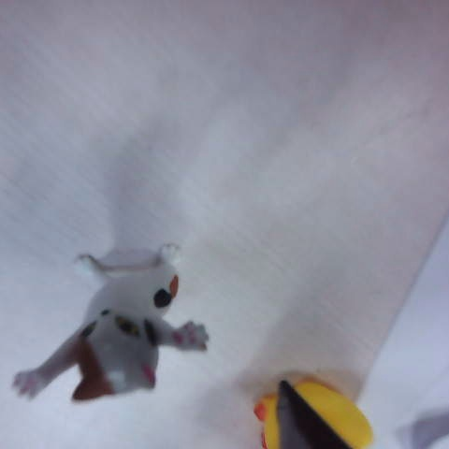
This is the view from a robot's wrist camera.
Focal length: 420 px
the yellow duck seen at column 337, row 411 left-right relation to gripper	right
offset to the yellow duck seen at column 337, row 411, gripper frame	right: 6.8 cm, down: 5.4 cm and forward: 3.3 cm
